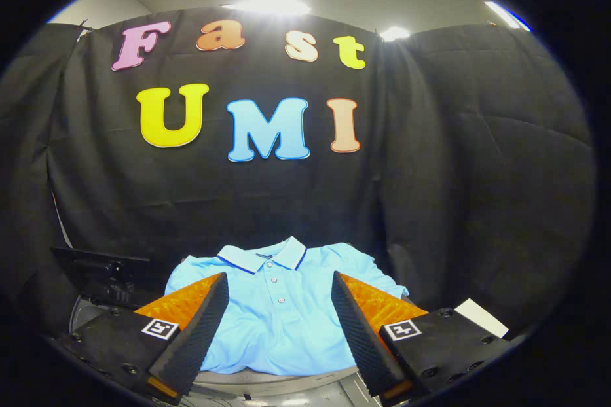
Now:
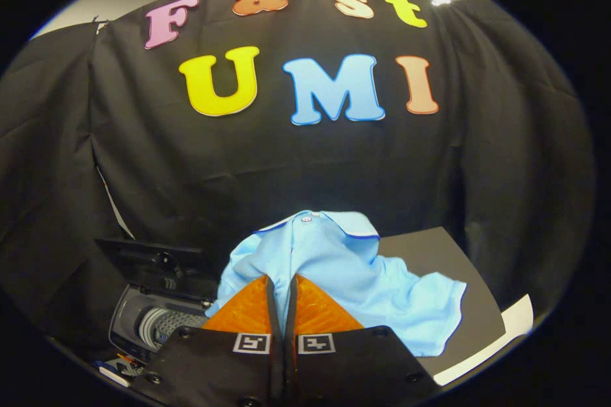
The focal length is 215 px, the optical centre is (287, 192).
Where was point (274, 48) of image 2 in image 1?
[222, 87]
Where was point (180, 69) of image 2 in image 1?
[137, 97]
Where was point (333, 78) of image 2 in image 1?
[268, 119]
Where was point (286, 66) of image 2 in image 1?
[229, 106]
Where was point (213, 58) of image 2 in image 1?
[167, 91]
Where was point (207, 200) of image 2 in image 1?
[147, 225]
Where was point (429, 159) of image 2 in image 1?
[351, 192]
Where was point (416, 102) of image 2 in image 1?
[340, 142]
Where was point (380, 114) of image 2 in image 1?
[306, 154]
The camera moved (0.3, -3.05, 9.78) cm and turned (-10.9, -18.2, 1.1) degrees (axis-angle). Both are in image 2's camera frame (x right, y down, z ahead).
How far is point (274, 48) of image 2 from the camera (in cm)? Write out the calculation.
Same point in image 1: (222, 87)
Lens distortion: too large to triangulate
Depth ≈ 64.2 cm
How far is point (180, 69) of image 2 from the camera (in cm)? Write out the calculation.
Same point in image 1: (137, 97)
Lens distortion: too large to triangulate
Depth ≈ 66.2 cm
